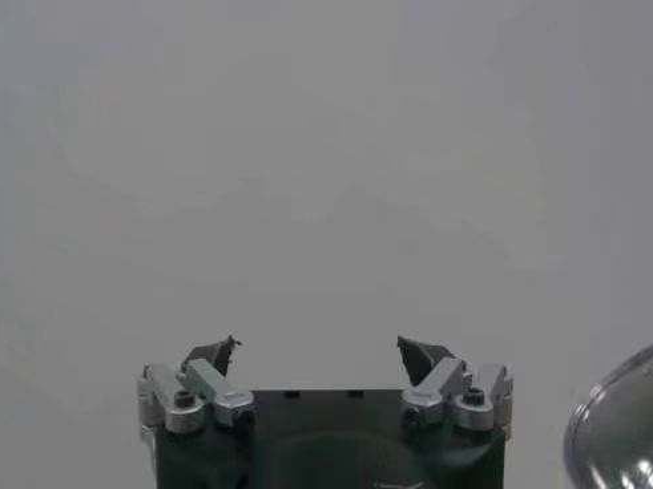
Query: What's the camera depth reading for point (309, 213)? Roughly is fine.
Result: 0.44 metres
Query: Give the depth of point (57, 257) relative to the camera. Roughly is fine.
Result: 0.43 metres
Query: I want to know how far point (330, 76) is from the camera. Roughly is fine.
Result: 0.43 metres
